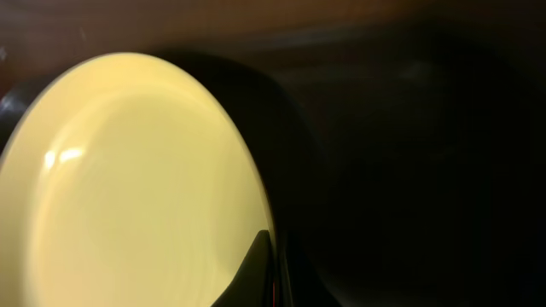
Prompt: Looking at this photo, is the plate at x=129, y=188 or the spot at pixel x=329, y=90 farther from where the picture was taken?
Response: The plate at x=129, y=188 is further.

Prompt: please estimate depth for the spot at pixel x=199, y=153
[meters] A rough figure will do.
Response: Maybe 0.13 meters.

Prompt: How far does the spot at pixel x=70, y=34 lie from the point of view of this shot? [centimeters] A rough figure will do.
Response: Maybe 20 centimeters.

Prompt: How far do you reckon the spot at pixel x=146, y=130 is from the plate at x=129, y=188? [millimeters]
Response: Somewhere around 33 millimeters.

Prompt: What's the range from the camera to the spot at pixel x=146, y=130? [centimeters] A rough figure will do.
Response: Roughly 15 centimeters from the viewpoint.

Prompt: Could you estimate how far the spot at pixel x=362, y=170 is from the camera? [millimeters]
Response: I'd estimate 112 millimeters.

